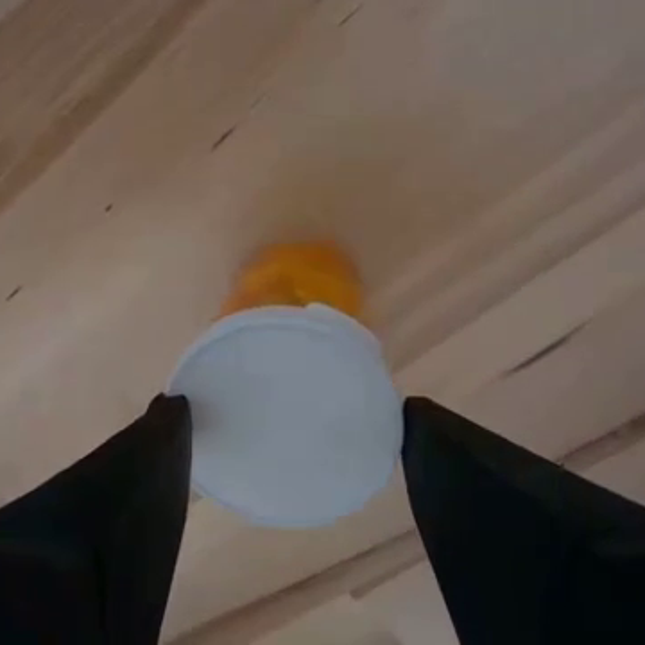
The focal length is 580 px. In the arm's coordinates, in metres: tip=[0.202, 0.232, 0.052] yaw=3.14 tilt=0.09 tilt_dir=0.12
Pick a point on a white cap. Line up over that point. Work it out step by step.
White cap: at (287, 436)
Spot straight below the gripper: (306, 428)
Gap right in the image: about -0.003 m
Gap up in the image: about 0.002 m
Image right, in the arm's axes = (cos(yaw), sin(yaw)) = (cos(3.14), sin(3.14)) = (-1.000, 0.002)
Image up, in the arm's axes = (-sin(yaw), cos(yaw)) = (-0.002, -1.000)
Move = gap right * image right + gap up * image up = -0.003 * (-1.000, 0.002) + 0.002 * (-0.002, -1.000) = (0.003, -0.002) m
Goal = tip + move = (0.202, 0.232) + (0.003, -0.002) = (0.205, 0.230) m
Length of the move = sqrt(0.003^2 + (-0.002)^2) = 0.004 m
Lined up to begin with (within 0.02 m)? 0.004 < 0.02, so yes
